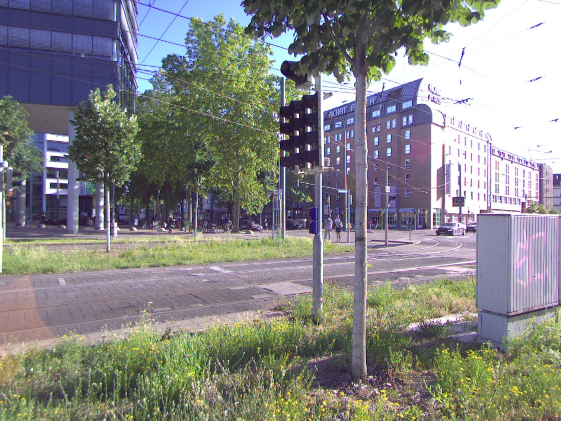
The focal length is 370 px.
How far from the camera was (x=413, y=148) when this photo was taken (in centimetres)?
7207

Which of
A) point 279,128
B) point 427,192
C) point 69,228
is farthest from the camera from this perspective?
point 427,192

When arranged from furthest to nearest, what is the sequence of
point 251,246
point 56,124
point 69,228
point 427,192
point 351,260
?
point 427,192 → point 56,124 → point 69,228 → point 251,246 → point 351,260

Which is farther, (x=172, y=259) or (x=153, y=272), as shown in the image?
(x=172, y=259)

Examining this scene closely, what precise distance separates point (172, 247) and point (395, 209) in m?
66.1

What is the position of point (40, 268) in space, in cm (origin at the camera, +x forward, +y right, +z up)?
(1045, -698, -162)

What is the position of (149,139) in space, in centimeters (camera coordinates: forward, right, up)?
(3803, -1371, 712)

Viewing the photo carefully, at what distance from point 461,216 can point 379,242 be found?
219 ft

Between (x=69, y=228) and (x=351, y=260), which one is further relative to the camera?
(x=69, y=228)

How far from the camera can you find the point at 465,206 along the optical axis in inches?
2800

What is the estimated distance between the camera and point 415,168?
71658 millimetres

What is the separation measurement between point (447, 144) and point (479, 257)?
3091 inches

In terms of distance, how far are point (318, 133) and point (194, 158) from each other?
74.8 feet

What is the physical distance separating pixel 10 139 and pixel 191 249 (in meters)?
14.7

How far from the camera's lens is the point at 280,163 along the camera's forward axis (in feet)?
20.4

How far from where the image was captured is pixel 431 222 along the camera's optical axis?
7135 cm

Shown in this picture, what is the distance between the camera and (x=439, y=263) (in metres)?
13.2

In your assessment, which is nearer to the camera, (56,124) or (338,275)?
(338,275)

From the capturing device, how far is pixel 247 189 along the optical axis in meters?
39.2

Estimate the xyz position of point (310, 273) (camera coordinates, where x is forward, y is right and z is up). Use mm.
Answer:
(10538, 862, -1734)

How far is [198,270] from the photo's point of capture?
10852 mm

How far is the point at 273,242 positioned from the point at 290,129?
1431cm

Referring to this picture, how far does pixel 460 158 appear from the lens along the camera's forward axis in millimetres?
79344
